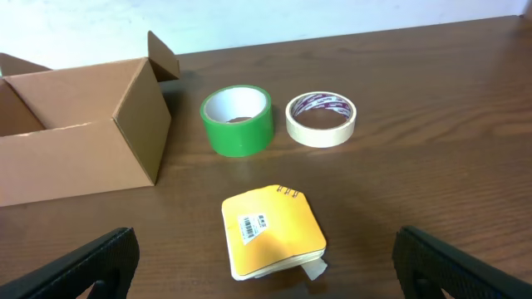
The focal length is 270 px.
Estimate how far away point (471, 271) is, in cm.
6.1
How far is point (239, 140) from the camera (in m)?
0.314
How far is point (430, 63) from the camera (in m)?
0.451
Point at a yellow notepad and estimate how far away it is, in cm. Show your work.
Location: (276, 239)
Opposite edges: (227, 241), (313, 216)
Apparent size = √((313 − 227)² + (241 − 216)²) = 90 px
Physical size ≈ 7.9 cm
Distance from the camera = focal length × physical size / apparent size = 270 × 7.9 / 90 = 23.7 cm
